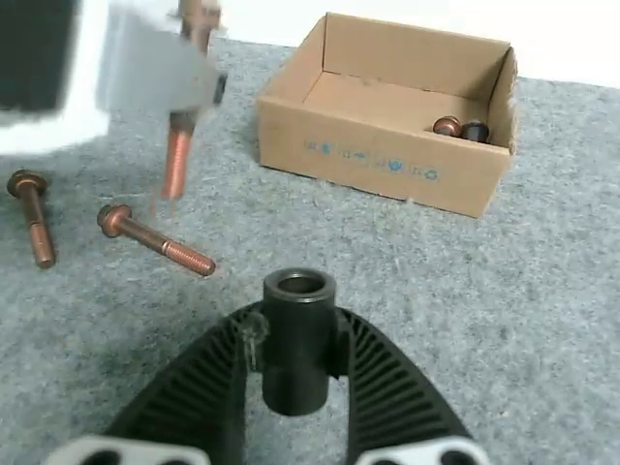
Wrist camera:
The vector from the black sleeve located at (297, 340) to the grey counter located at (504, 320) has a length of sixteen centimetres.
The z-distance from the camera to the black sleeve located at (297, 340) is eleven centimetres.
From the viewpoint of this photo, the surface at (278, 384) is eleven centimetres away.
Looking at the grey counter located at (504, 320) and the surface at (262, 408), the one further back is the grey counter located at (504, 320).
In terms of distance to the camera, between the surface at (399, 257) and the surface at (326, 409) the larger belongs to the surface at (399, 257).
